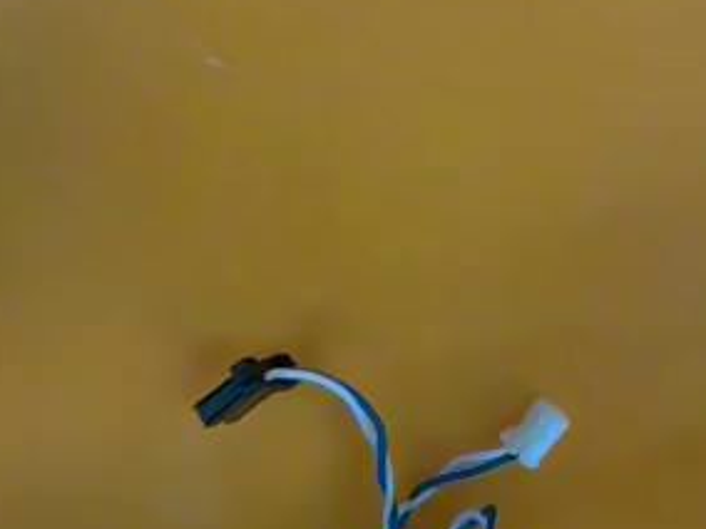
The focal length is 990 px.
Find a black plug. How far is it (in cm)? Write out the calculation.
Position in the image: (247, 383)
Opposite edges: (199, 413), (291, 359)
Span in the image = √((291 - 199)² + (413 - 359)²) = 107 px
True span ≈ 1.3 cm
Distance = focal length × true span / span in the image = 990 × 1.3 / 107 = 12.0 cm
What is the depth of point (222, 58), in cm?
11.6
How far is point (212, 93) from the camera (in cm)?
11.7
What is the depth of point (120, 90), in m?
0.116
